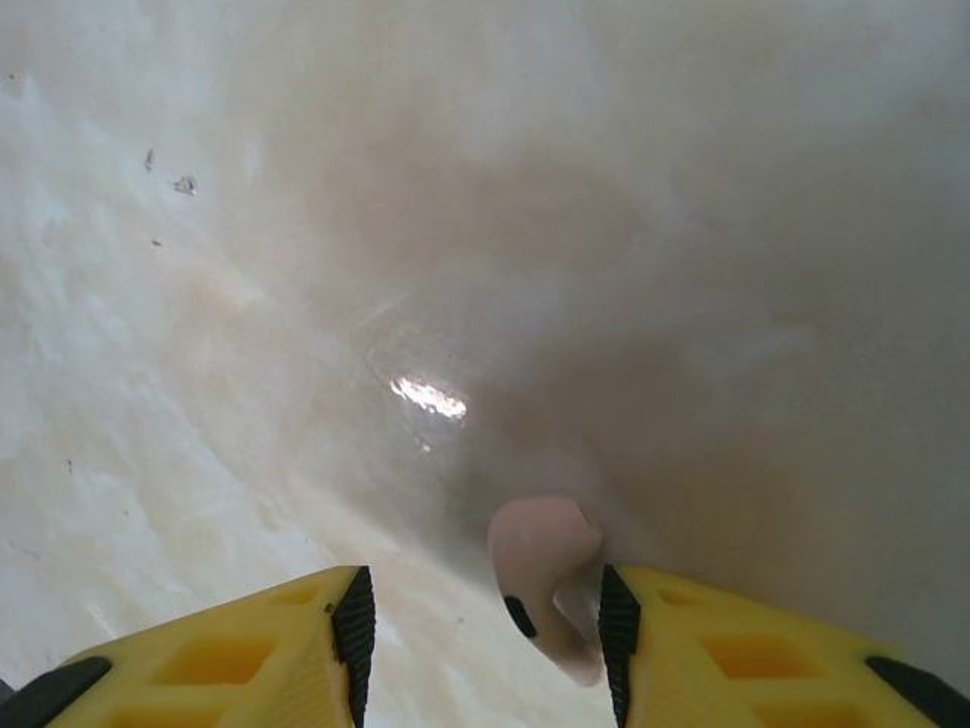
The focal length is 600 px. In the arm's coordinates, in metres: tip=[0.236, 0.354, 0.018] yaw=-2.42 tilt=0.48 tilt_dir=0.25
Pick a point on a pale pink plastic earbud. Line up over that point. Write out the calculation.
Pale pink plastic earbud: pixel (543, 539)
Spot straight below the gripper: (491, 593)
Error right in the image ≈ 0.007 m
Error up in the image ≈ 0.010 m
Image right, in the arm's axes = (cos(yaw), sin(yaw)) = (cos(-2.42), sin(-2.42)) = (-0.751, -0.661)
Image up, in the arm's axes = (-sin(yaw), cos(yaw)) = (0.661, -0.751)
Move = error right × image right + error up × image up = 0.007 × (-0.751, -0.661) + 0.010 × (0.661, -0.751) = (0.001, -0.012) m
New position = tip + move = (0.236, 0.354) + (0.001, -0.012) = (0.237, 0.342) m
Length of the move = √(0.001² + (-0.012)²) = 0.012 m
Already lined up (within 0.02 m)? 0.012 < 0.02, so yes
